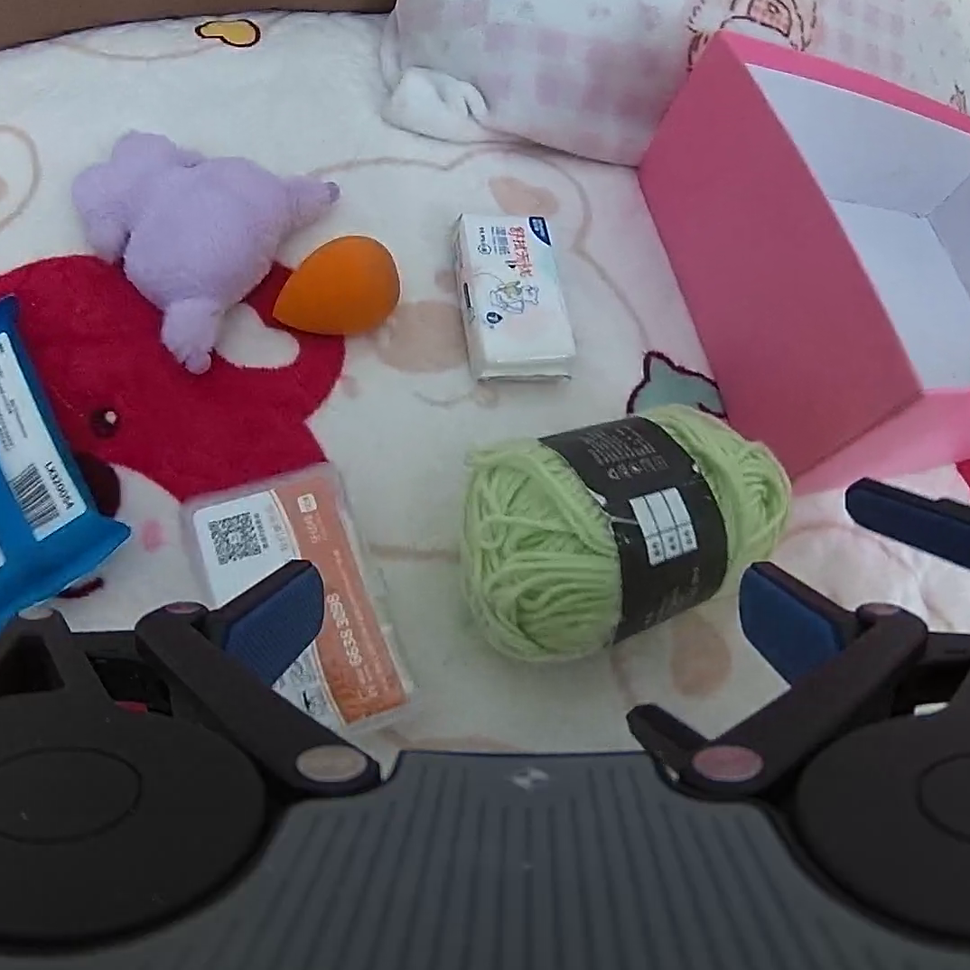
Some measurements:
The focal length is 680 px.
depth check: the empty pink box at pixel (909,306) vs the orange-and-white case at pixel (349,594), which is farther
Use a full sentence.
Of the empty pink box at pixel (909,306) and the orange-and-white case at pixel (349,594), the more remote from the camera is the empty pink box.
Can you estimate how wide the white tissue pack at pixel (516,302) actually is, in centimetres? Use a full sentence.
A gripper closing on the white tissue pack at pixel (516,302) needs an opening of about 4.5 centimetres.
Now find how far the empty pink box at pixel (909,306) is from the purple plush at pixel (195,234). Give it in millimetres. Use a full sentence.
The distance of the purple plush at pixel (195,234) from the empty pink box at pixel (909,306) is about 425 millimetres.
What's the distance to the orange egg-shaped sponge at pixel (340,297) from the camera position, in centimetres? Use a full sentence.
From the lens, the orange egg-shaped sponge at pixel (340,297) is about 26.2 centimetres away.
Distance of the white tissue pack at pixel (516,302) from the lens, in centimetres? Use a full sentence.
The distance from the camera to the white tissue pack at pixel (516,302) is 29.1 centimetres.
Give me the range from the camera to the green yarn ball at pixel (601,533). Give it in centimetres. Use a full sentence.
The estimated depth of the green yarn ball at pixel (601,533) from the camera is 19.4 centimetres.
